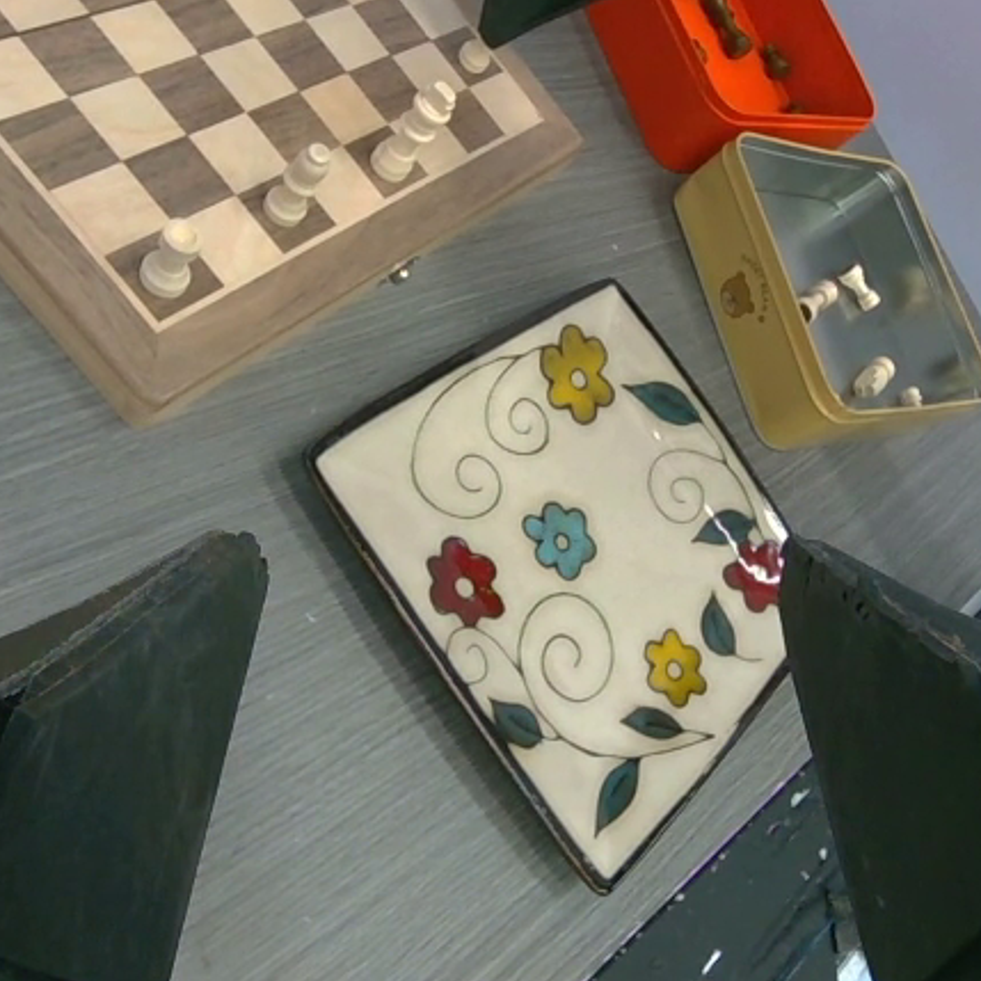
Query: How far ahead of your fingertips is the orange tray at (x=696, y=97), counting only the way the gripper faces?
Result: Approx. 0.412 metres.
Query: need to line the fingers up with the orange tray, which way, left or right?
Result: Right.
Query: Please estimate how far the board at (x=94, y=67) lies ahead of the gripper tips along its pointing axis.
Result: Approx. 0.249 metres.
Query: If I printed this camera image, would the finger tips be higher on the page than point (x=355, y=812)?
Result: Yes.
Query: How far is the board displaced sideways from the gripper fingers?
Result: 0.164 metres to the left.
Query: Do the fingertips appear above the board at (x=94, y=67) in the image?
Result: No.
